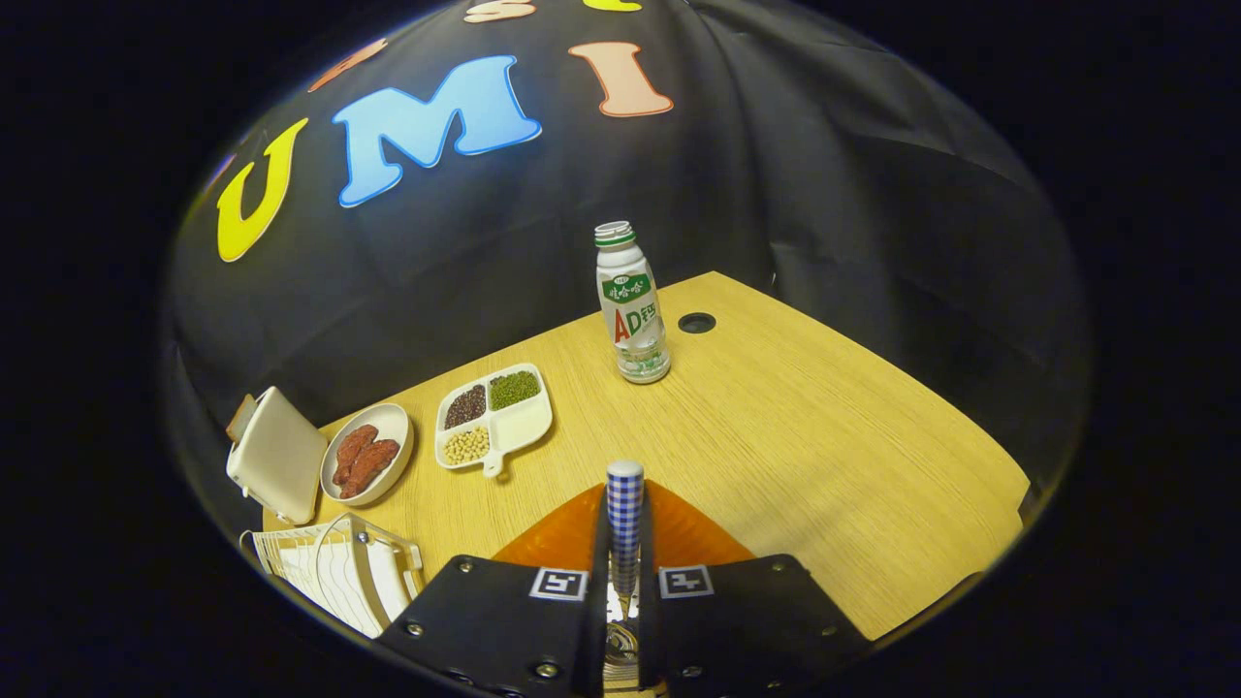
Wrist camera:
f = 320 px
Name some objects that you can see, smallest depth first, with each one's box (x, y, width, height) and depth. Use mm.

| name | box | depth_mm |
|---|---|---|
| white plastic bottle | [594, 221, 77, 163] | 275 |
| white divided plate | [434, 364, 119, 114] | 320 |
| white bowl | [320, 403, 96, 104] | 363 |

